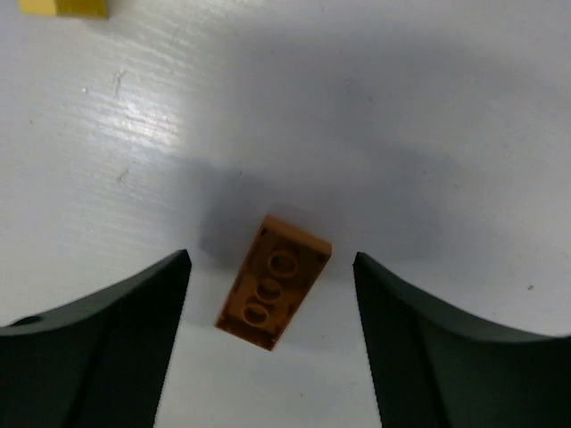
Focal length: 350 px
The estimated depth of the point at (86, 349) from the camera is 7.2 cm.
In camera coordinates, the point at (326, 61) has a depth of 12.7 cm.
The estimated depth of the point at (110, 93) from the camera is 13.1 cm.
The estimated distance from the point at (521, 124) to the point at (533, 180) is 2.8 cm.
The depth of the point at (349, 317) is 18.6 cm.
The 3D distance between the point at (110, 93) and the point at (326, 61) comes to 8.2 cm.
